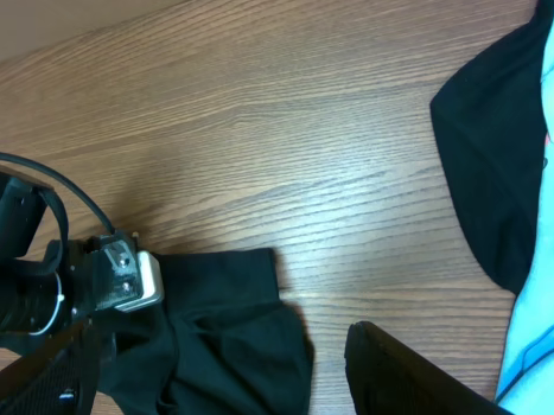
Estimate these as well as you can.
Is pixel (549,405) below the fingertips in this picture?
Yes
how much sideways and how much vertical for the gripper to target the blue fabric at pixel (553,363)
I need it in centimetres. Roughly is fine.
Right: 29 centimeters, then down: 20 centimeters
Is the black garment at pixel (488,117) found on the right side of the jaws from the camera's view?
Yes
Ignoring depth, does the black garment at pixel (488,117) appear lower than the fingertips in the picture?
No
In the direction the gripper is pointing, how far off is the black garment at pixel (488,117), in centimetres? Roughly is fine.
Around 29 centimeters
